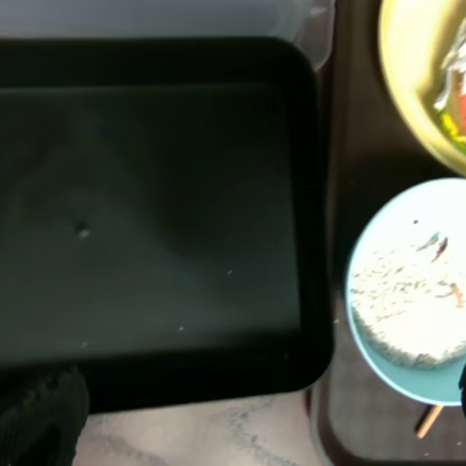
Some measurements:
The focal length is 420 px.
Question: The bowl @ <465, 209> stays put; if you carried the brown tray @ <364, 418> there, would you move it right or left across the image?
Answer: right

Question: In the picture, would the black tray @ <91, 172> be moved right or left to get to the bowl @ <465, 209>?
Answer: right

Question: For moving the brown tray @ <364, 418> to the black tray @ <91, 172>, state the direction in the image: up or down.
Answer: up

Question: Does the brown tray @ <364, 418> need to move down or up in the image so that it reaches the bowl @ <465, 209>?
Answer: up

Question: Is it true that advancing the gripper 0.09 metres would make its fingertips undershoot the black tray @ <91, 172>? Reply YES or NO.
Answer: YES

